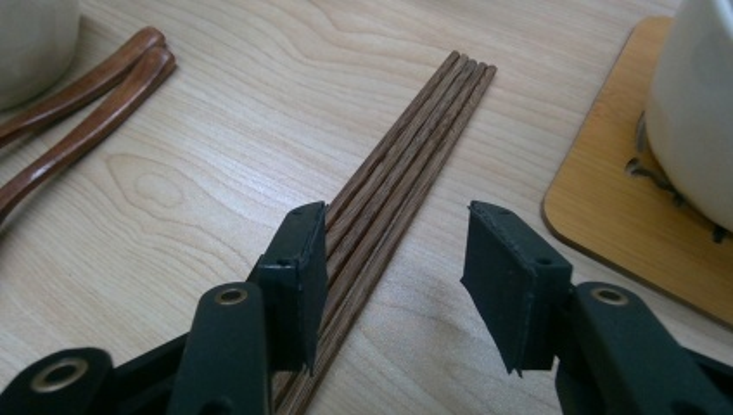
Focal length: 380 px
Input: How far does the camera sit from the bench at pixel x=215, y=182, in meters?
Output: 0.158
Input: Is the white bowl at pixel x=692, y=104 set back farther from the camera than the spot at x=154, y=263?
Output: No
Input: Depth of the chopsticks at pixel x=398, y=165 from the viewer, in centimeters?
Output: 15.4
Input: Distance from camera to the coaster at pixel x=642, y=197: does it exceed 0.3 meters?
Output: No
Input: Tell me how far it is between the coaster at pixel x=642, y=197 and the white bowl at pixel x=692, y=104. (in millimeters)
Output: 48
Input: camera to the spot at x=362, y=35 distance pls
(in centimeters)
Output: 19.4
